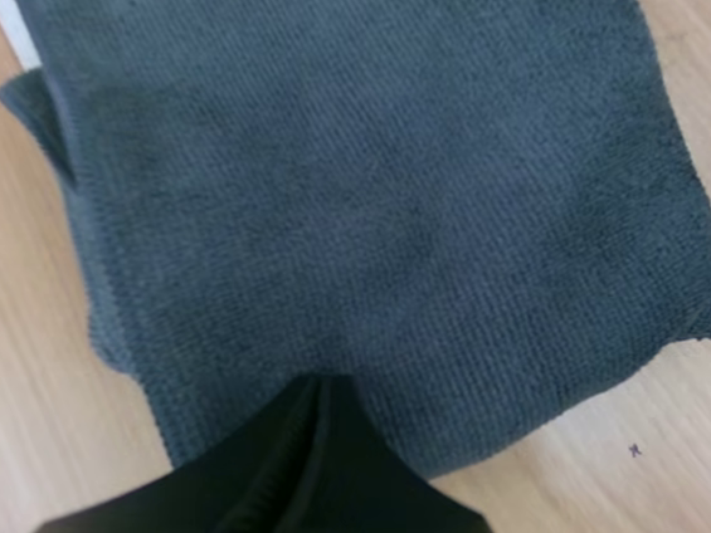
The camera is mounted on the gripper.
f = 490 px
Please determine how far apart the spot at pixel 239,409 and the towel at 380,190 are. 3 inches
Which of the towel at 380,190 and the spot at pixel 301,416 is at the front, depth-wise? the spot at pixel 301,416
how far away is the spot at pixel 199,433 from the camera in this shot 5 inches
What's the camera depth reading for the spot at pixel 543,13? 6 inches
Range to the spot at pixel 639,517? 6 inches
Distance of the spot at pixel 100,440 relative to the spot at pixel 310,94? 5 inches
